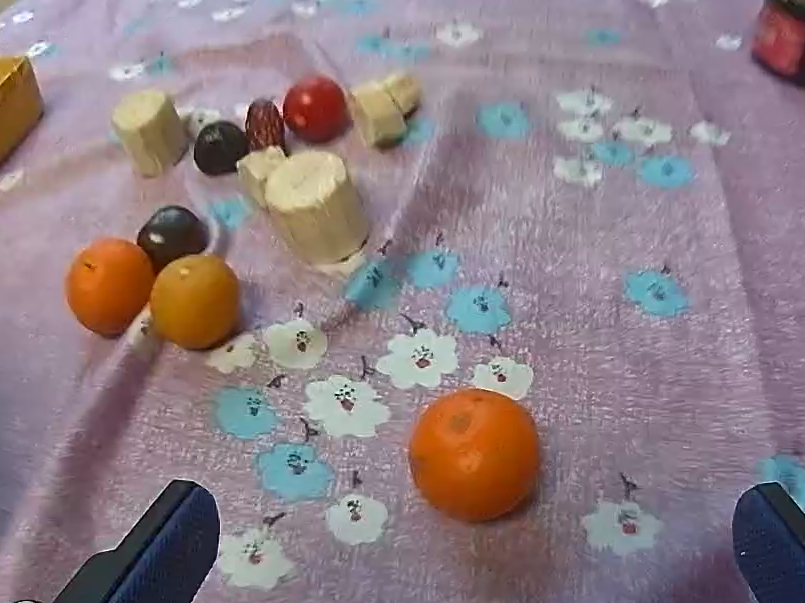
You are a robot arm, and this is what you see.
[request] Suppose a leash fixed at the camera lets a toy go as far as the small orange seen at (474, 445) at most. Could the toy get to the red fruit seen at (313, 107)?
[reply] no
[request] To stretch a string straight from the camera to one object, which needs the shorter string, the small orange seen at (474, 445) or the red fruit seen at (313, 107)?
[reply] the small orange
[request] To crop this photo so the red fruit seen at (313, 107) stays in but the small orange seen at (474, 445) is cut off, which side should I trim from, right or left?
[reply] right
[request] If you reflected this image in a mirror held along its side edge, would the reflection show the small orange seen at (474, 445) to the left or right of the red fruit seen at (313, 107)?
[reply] left
